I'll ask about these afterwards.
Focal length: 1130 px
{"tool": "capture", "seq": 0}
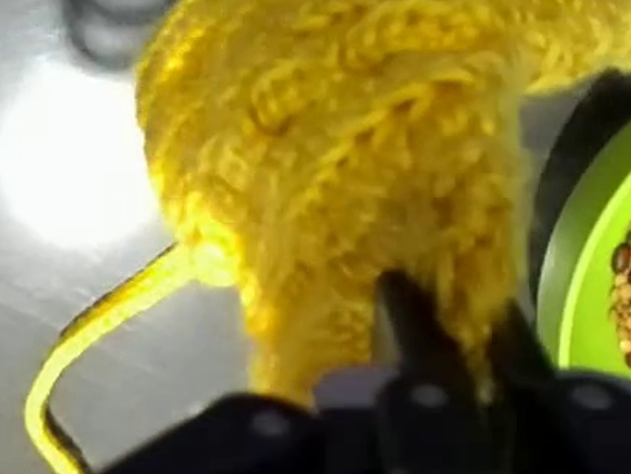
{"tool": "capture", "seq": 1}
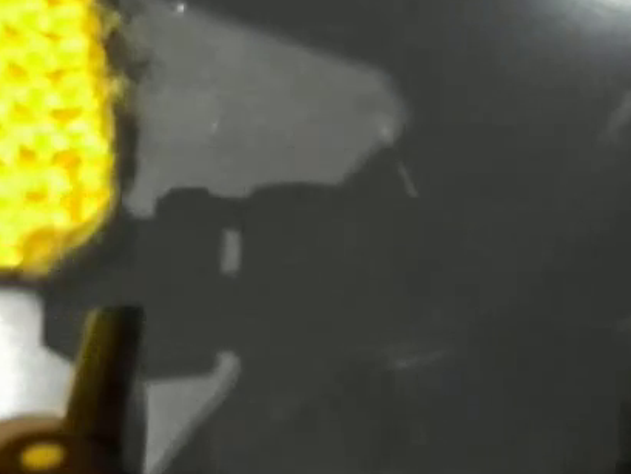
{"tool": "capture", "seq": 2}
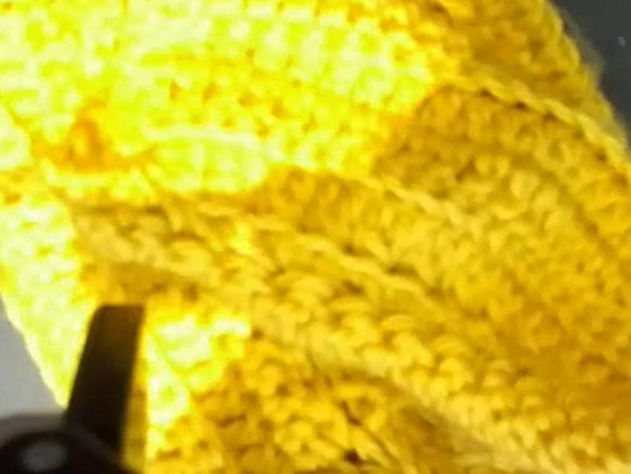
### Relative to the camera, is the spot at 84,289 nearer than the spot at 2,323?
yes

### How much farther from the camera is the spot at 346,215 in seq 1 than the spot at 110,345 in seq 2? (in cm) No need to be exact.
9 centimeters

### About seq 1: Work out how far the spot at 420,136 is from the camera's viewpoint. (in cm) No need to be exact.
about 23 centimeters

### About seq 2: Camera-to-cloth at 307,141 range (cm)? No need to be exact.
about 17 centimeters

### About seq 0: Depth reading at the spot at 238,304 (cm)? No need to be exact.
about 45 centimeters

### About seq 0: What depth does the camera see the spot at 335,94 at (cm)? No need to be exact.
about 18 centimeters

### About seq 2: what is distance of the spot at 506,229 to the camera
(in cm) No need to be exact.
about 18 centimeters

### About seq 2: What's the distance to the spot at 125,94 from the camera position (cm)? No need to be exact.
about 18 centimeters

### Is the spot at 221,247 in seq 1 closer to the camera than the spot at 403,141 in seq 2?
no

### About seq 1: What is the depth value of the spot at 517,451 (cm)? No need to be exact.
about 24 centimeters

